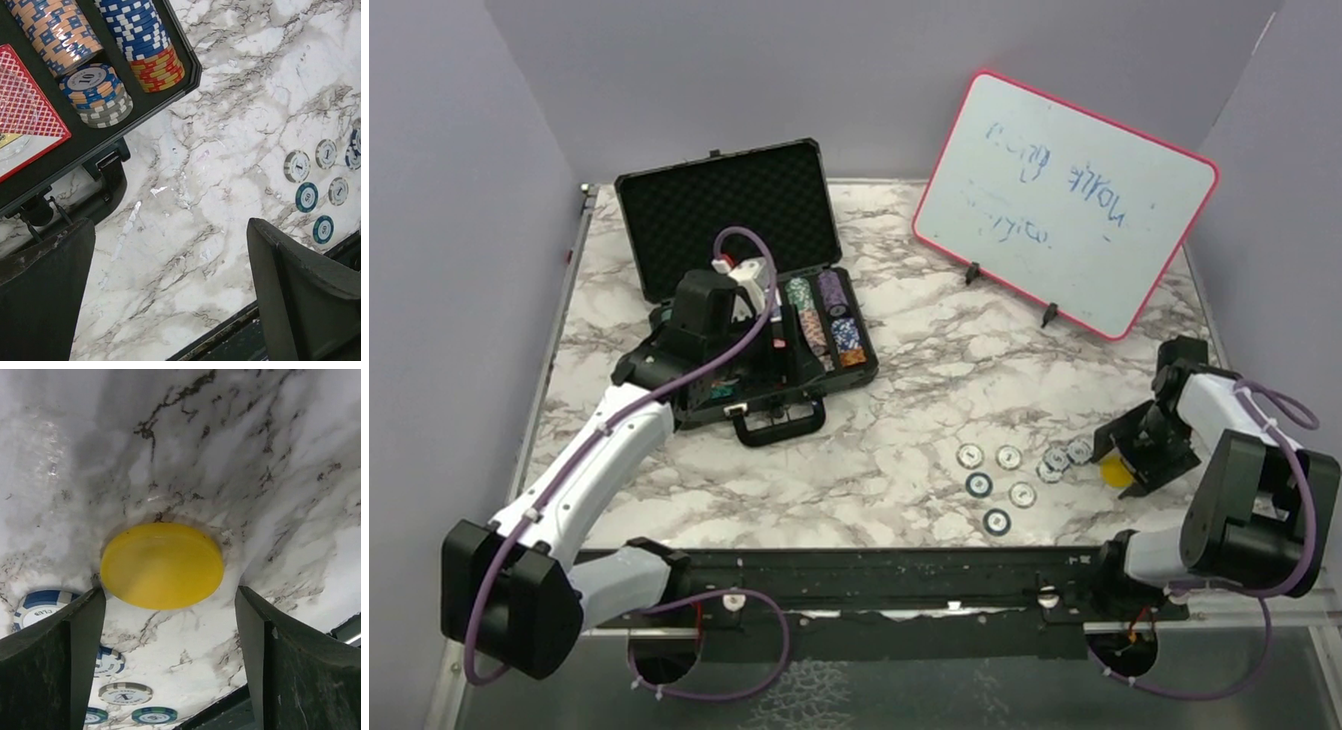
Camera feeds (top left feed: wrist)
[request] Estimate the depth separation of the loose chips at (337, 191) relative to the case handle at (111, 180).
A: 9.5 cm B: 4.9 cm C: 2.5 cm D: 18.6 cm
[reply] D
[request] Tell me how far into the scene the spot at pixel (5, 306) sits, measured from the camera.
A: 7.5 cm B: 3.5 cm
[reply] A
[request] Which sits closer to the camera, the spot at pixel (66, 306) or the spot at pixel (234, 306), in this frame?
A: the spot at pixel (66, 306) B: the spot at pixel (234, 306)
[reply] A
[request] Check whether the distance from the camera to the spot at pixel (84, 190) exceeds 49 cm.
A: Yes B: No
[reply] B
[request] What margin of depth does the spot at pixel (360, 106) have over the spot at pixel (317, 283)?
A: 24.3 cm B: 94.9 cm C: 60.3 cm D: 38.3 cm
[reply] D
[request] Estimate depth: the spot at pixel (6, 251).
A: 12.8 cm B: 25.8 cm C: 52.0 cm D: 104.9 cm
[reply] B
